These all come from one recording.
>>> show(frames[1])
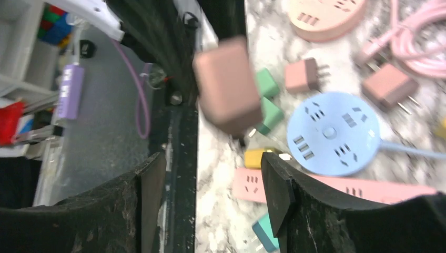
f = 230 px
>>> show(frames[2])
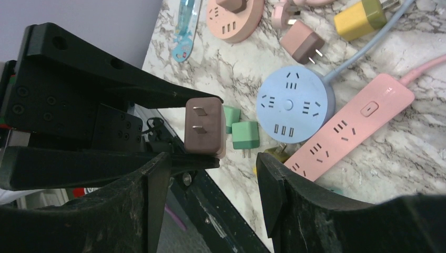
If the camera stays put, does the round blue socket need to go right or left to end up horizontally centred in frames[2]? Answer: left
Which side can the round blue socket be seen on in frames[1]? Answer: right
